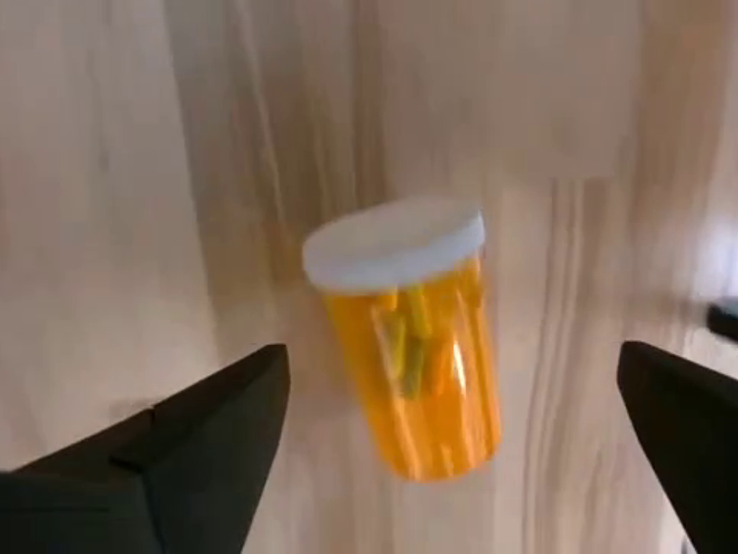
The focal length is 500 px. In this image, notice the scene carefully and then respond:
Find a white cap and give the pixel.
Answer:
[395,246]

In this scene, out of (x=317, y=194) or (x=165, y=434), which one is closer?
(x=165, y=434)

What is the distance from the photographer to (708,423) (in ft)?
0.242

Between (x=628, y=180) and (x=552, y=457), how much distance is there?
0.105 meters

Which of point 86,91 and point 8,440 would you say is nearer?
point 86,91

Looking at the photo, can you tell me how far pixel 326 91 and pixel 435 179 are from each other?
3.9 cm

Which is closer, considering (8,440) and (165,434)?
(165,434)

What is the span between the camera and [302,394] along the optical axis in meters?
0.160

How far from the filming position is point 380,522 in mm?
179

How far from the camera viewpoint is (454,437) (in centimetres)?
12.9

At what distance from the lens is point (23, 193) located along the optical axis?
0.133m

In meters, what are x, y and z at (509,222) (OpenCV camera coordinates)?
(0.045, -0.017, 0.154)

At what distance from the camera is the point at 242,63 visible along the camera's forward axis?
0.430 feet

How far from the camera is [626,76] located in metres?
0.145

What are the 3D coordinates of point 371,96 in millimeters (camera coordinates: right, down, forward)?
(1, -50, 138)

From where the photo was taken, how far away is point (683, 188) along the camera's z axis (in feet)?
0.521

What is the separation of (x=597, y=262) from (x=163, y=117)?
138 millimetres

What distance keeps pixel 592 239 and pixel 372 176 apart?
76mm
